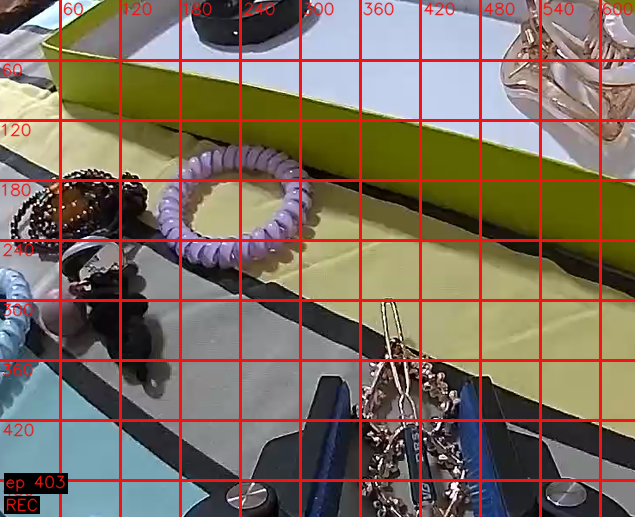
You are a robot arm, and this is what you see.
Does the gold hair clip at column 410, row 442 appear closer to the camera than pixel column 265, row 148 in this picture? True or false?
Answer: True.
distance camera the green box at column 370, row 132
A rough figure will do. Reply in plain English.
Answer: From the lens, the green box at column 370, row 132 is about 153 mm away.
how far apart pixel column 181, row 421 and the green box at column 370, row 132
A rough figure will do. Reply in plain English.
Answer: As the crow flies, pixel column 181, row 421 to the green box at column 370, row 132 is 97 mm.
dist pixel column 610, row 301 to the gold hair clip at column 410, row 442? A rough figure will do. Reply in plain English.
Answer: The gold hair clip at column 410, row 442 lies at a distance from pixel column 610, row 301 of about 71 mm.
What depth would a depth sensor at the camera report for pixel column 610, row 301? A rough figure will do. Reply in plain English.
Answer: In this image, the depth of pixel column 610, row 301 is roughly 134 mm.
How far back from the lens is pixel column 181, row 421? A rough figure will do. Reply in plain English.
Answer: From the lens, pixel column 181, row 421 is about 132 mm away.
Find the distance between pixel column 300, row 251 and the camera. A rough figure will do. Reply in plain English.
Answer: The distance between the lens and pixel column 300, row 251 is 162 mm.
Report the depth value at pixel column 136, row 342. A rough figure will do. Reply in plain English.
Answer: The z-distance from the camera to pixel column 136, row 342 is 139 mm.
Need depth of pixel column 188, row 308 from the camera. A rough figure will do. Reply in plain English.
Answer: Seen from the camera, pixel column 188, row 308 lies at a depth of 155 mm.
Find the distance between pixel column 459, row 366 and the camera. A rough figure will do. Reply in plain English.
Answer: Looking through the camera, pixel column 459, row 366 is about 130 mm away.
